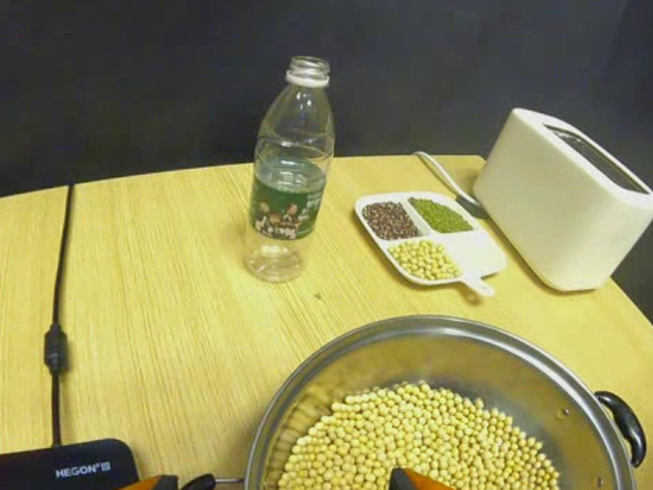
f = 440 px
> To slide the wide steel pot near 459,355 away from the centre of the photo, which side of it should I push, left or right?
Left.
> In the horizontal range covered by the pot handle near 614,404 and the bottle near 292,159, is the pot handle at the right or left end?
Right.
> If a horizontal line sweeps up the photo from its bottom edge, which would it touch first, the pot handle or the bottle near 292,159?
The pot handle.
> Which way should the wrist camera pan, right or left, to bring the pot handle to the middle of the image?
Right.
